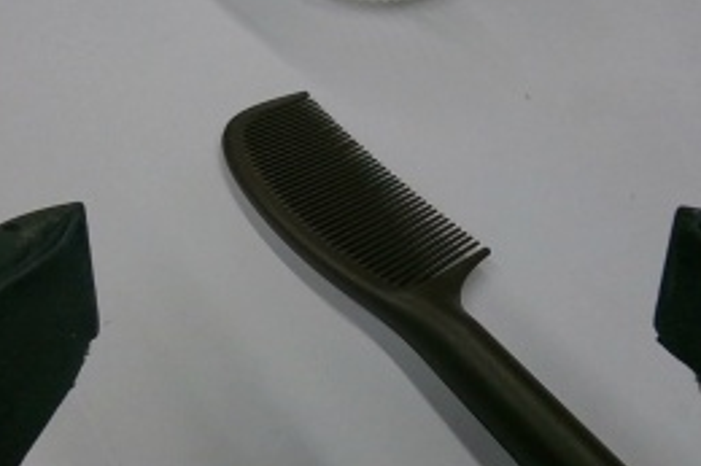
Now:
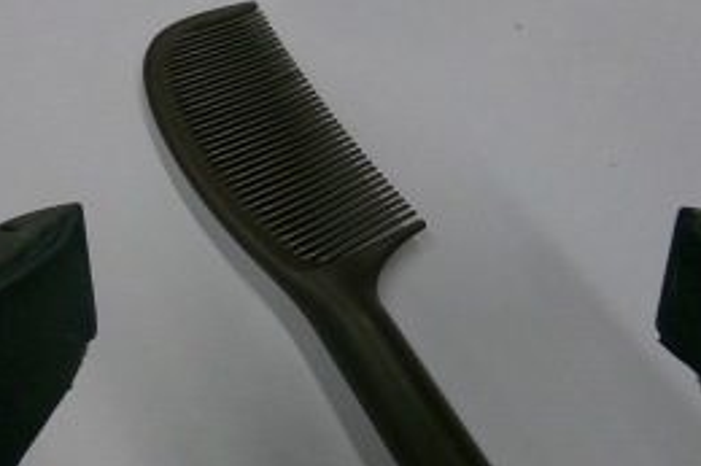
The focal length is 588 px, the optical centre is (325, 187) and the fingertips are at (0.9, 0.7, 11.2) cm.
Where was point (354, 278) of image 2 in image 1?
[440, 297]
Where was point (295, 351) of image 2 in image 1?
[391, 365]
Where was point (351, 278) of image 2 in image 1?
[438, 297]
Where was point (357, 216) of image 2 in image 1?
[431, 247]
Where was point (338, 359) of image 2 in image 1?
[435, 364]
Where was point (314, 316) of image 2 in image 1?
[410, 332]
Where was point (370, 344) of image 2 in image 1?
[466, 345]
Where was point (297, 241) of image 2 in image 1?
[384, 270]
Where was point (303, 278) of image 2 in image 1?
[395, 300]
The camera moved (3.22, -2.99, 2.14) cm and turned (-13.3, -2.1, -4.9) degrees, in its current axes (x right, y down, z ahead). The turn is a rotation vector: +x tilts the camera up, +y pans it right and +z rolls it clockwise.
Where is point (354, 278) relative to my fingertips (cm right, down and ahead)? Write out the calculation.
In image 1: (440, 297)
Lens distortion: small
Without the rotation = (440, 297) rotated by (13.3, 2.1, 4.9) degrees = (456, 170)
Shift in y = 170 − 278 = -108 px
Pixels from centre = 170 − 187 = -17 px
Depth = (focal length × move down − pixels from centre × move ahead) ÷ shift = (588 × (-2.99) − (-17) × 2.14) ÷ (-108) = (-1758.12 − (-36.38)) ÷ (-108) = -1721.74 ÷ (-108) = 15.9 cm
Right of the camera = (x − centre x) × depth ÷ focal length = (354 − 325) × 15.9 ÷ 588 = 0.8 cm
Down from the camera = (y − centre y) × depth ÷ focal length = (278 − 187) × 15.9 ÷ 588 = 2.5 cm
Offset = (right, down, depth) − fingertips = (0.8, 2.5, 15.9) − (0.9, 0.7, 11.2) = (-0.1, 1.8, 4.7) cm
Between the fingers? no
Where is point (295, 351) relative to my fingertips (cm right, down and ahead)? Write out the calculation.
In image 1: (391, 365)
Lens distortion: small
Without the rotation = (391, 365) rotated by (13.3, 2.1, 4.9) degrees = (401, 230)
Shift in y = 230 − 351 = -121 px
Pixels from centre = 230 − 187 = 43 px
Depth = (focal length × move down − pixels from centre × move ahead) ÷ shift = (588 × (-2.99) − 43 × 2.14) ÷ (-121) = (-1758.12 − 92.02) ÷ (-121) = -1850.14 ÷ (-121) = 15.3 cm
Right of the camera = (x − centre x) × depth ÷ focal length = (295 − 325) × 15.3 ÷ 588 = -0.8 cm
Down from the camera = (y − centre y) × depth ÷ focal length = (351 − 187) × 15.3 ÷ 588 = 4.3 cm
Offset = (right, down, depth) − fingertips = (-0.8, 4.3, 15.3) − (0.9, 0.7, 11.2) = (-1.7, 3.6, 4.1) cm
Between the fingers? no
